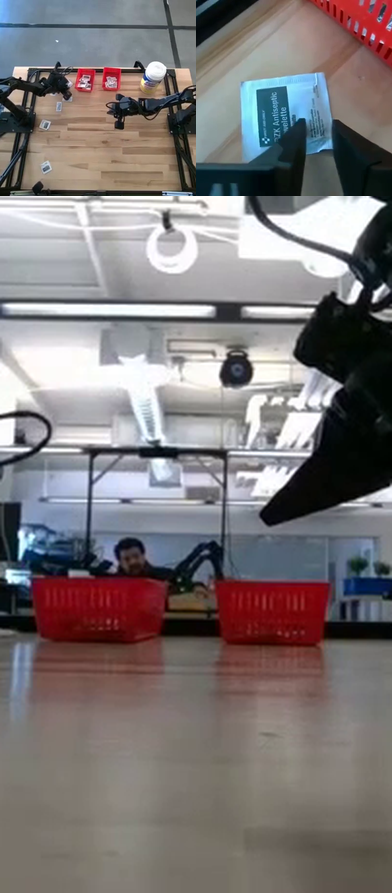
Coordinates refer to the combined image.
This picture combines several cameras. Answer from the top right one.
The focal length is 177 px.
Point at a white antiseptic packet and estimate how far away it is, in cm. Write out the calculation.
Location: (285, 115)
Opposite edges: (241, 122), (330, 111)
Apparent span = sqrt((330 - 241)^2 + (122 - 111)^2) = 90 px
Physical span ≈ 5.3 cm
Depth = focal length * physical span / apparent span = 177 * 5.3 / 90 = 10.4 cm
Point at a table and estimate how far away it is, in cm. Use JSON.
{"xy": [380, 109], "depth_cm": 10.3}
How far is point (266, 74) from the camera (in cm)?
11.4
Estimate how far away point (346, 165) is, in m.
0.080
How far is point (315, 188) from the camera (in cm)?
9.1
